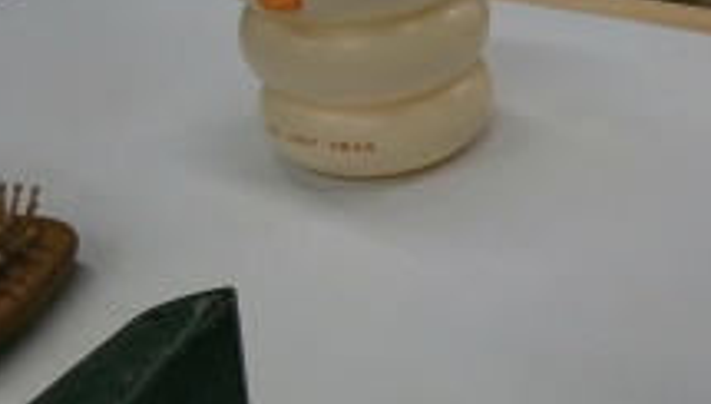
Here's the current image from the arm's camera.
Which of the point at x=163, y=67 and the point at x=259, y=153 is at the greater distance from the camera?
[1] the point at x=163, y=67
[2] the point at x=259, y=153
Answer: 1
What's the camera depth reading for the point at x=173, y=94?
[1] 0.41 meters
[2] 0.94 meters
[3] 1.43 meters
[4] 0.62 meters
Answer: 1
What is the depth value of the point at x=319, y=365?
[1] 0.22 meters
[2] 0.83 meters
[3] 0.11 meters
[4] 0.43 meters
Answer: 1
